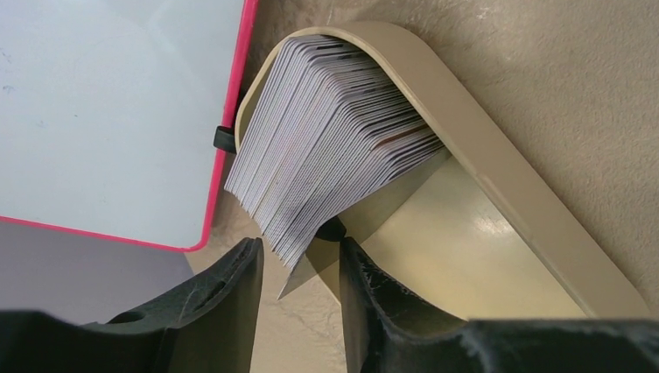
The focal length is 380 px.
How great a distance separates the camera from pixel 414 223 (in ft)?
0.609

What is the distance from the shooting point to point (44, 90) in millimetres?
188

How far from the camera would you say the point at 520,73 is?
0.135 m

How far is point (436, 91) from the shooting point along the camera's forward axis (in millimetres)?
124

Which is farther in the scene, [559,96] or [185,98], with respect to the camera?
[185,98]

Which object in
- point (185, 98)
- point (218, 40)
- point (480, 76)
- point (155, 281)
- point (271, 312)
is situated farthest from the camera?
point (155, 281)

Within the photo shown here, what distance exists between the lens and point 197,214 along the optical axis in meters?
0.268

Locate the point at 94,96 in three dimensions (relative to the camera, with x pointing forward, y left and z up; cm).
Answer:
(19.1, 12.3, 4.7)

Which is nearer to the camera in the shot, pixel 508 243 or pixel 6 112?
pixel 508 243

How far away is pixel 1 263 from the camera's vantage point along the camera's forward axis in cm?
31.5

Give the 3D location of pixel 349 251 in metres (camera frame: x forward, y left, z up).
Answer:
(0.122, -0.006, -0.021)

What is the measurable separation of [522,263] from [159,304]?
0.144 meters

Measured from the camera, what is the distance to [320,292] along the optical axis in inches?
10.55

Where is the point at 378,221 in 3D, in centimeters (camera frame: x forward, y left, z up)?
(19.2, -2.5, -1.8)

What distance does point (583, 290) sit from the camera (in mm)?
113

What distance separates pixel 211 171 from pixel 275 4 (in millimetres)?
105

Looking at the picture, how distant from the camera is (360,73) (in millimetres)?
124

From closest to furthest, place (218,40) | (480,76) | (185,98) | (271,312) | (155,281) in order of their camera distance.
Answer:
1. (480,76)
2. (218,40)
3. (185,98)
4. (271,312)
5. (155,281)

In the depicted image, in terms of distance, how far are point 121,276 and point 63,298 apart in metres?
0.053

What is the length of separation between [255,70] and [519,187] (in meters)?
0.154

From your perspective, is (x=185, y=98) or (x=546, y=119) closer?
(x=546, y=119)

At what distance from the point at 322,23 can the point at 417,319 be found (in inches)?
5.75

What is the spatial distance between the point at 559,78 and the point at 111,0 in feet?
0.582
